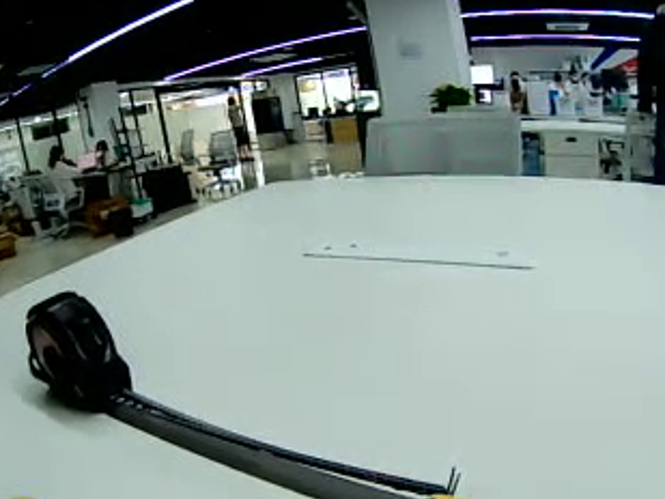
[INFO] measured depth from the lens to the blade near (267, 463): 0.23 m.
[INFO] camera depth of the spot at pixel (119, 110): 4.69 m.
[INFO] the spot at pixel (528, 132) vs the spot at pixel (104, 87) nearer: The spot at pixel (528, 132).
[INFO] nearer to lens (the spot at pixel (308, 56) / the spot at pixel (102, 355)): The spot at pixel (102, 355).
